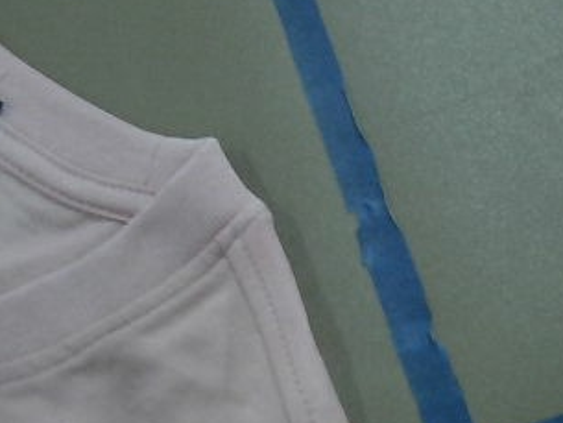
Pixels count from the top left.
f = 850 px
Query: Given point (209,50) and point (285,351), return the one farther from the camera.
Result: Point (209,50), it's more distant.
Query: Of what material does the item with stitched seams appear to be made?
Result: It appears to be made of a soft knitted fabric, such as cotton.
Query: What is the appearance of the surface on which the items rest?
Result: The surface is flat and a muted greyish green.
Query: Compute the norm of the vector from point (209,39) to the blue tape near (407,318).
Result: Looks like 8.8 cm.
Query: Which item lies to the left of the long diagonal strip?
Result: A pale garment
